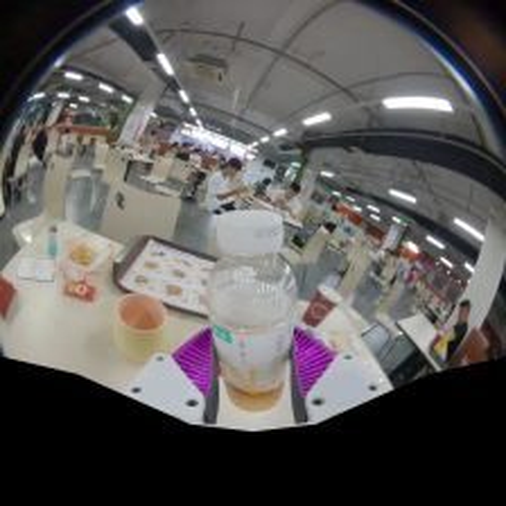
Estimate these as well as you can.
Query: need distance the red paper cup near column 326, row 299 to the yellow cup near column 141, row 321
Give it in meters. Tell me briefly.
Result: Approximately 0.489m.
